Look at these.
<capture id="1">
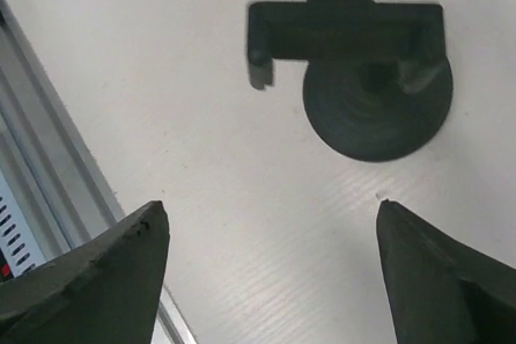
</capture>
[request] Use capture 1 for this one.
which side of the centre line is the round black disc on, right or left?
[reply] right
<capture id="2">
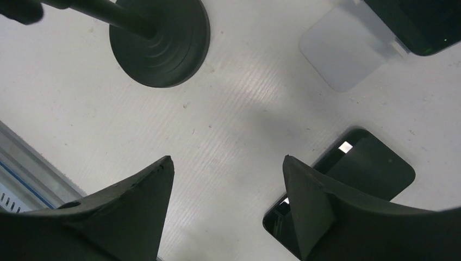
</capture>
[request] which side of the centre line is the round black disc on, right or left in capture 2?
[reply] left
